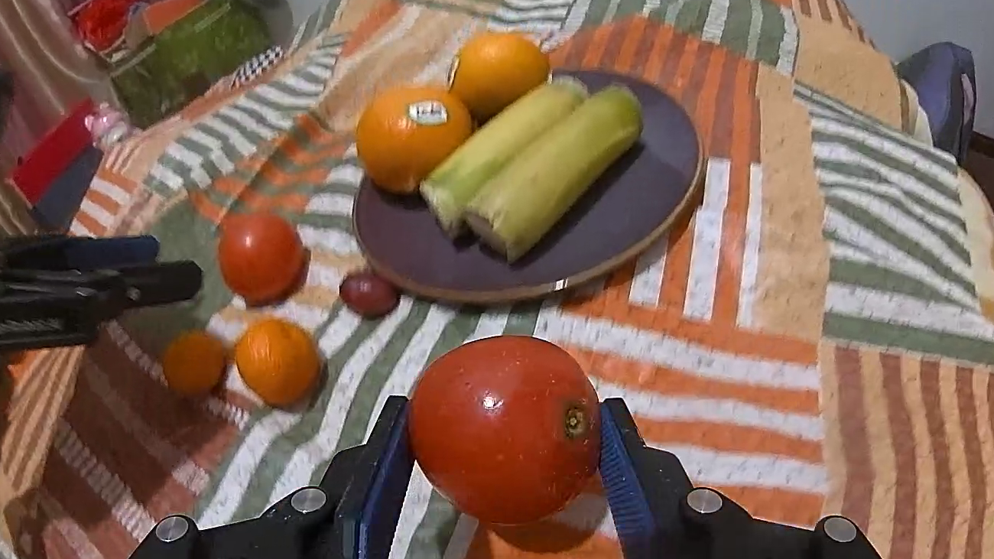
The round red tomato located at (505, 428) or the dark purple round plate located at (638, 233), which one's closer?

the round red tomato

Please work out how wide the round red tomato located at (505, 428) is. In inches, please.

~1.7 in

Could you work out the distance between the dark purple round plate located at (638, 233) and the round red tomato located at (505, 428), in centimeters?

~12.5 cm

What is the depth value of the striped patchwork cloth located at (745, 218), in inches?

~7.6 in

